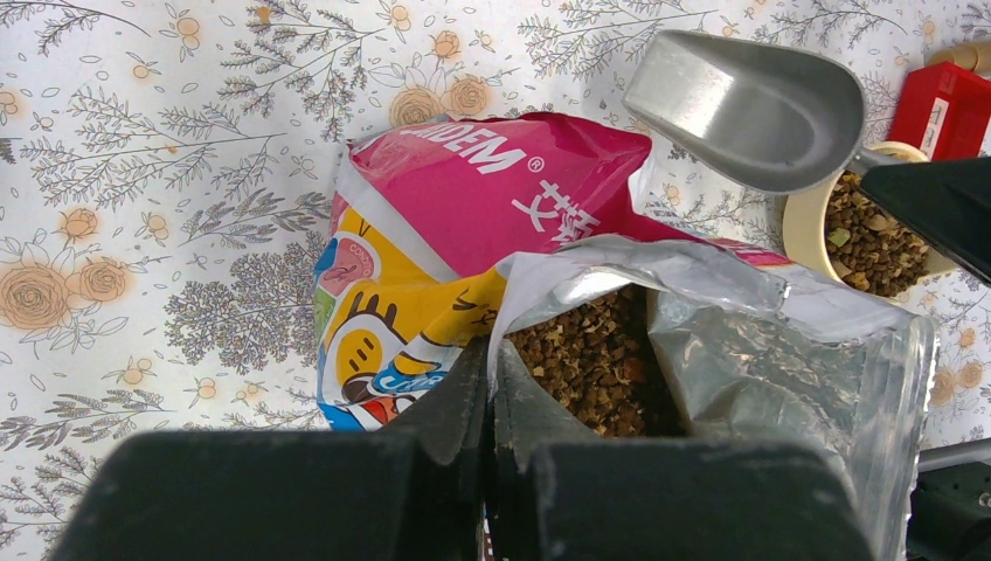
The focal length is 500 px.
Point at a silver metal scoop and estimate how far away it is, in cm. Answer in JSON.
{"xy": [755, 104], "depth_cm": 31.6}
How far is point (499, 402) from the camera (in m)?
0.096
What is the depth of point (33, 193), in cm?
31.9
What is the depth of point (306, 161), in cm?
35.2
